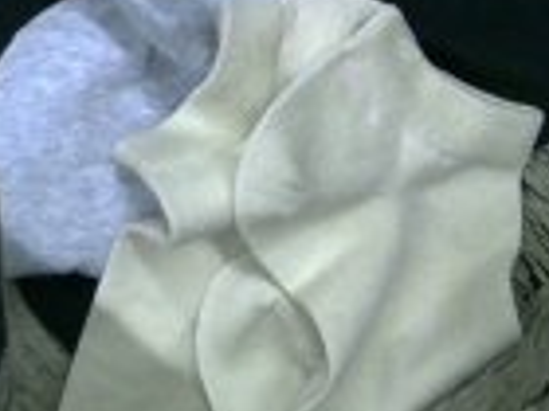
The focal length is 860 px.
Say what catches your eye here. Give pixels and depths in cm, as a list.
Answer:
- cream sock [311, 260]: 23.4 cm

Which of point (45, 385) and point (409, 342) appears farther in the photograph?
point (45, 385)

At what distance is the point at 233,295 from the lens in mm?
247

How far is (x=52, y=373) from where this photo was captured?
0.257 metres

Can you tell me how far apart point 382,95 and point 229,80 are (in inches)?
1.68

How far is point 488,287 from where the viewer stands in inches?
9.59

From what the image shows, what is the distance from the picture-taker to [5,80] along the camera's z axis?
230 mm

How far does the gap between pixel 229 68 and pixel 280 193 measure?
3.5 cm

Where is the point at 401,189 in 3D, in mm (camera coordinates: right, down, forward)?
(35, -5, 239)

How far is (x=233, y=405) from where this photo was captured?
24.9 centimetres

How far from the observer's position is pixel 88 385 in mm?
248

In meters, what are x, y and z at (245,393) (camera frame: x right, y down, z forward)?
(-0.009, 0.054, 0.250)

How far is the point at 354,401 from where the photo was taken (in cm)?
23.6

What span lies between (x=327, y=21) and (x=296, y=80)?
20 millimetres

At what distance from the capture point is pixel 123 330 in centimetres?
24.5
